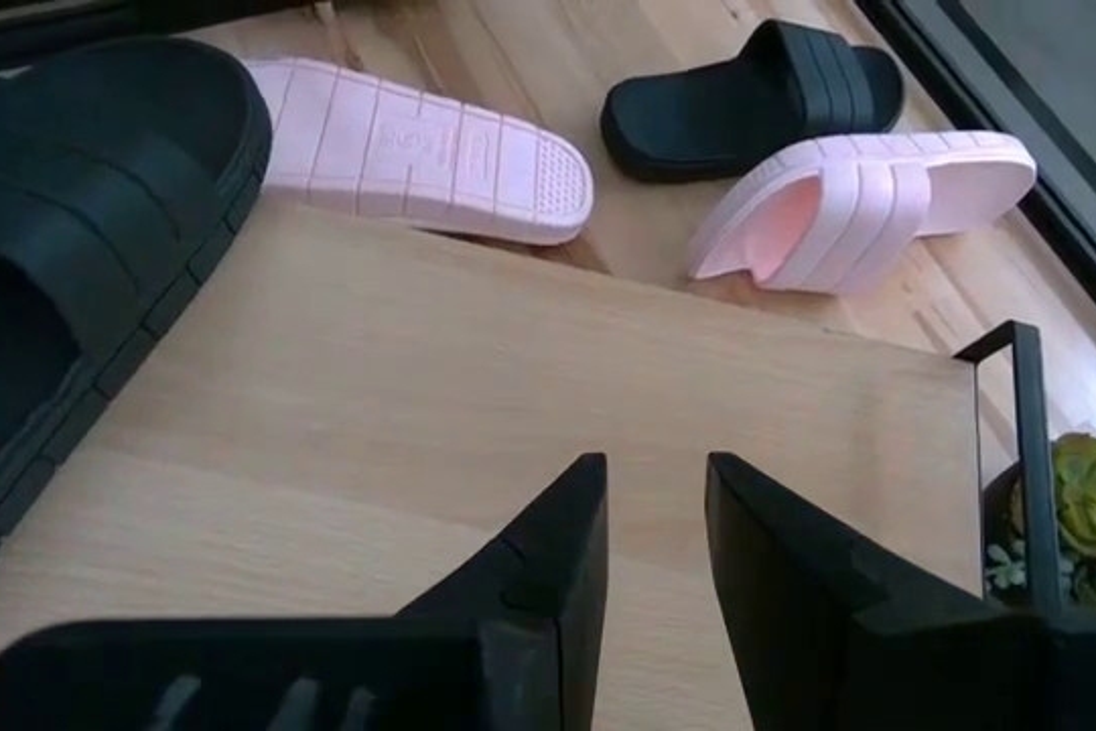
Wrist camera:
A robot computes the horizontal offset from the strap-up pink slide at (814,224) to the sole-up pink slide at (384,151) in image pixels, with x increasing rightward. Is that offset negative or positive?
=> negative
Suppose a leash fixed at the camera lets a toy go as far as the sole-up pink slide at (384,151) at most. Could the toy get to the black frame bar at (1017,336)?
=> yes
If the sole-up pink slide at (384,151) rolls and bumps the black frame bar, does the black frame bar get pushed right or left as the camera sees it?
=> right
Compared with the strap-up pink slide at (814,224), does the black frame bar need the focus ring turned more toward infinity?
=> no
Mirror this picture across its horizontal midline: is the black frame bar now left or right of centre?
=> right
